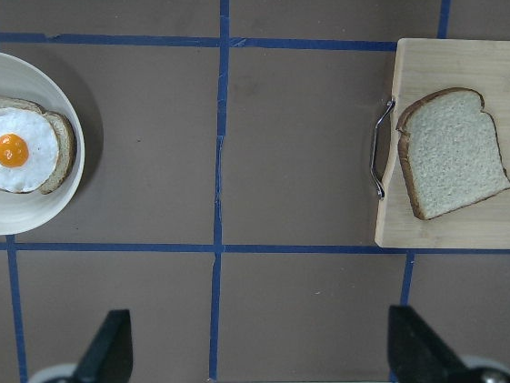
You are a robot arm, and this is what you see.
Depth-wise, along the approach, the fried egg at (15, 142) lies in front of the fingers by 29.1 cm.
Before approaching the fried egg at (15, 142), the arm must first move 23.5 cm left and 5.5 cm up.
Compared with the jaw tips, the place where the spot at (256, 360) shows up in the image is lower.
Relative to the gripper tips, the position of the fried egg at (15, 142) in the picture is higher.
